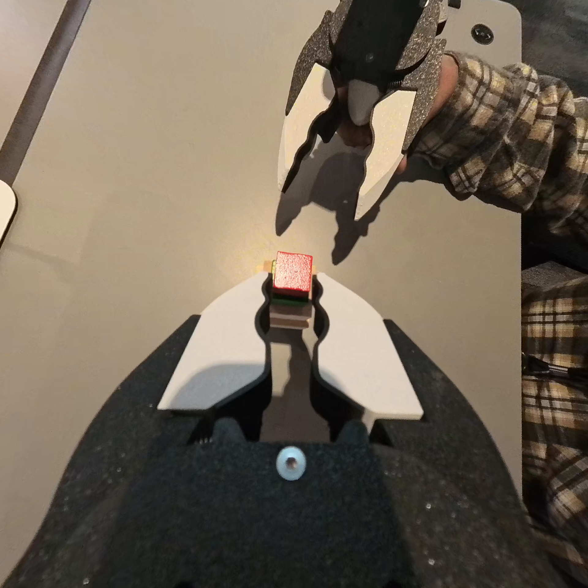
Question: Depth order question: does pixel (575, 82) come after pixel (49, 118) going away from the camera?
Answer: yep

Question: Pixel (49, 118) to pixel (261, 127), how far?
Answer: approx. 0.232 m

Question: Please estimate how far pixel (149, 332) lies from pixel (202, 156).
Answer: approx. 0.204 m

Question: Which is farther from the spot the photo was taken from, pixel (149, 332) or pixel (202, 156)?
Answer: pixel (202, 156)

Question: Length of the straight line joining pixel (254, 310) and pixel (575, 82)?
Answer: approx. 2.386 m

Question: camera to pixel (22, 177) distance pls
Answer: approx. 0.257 m

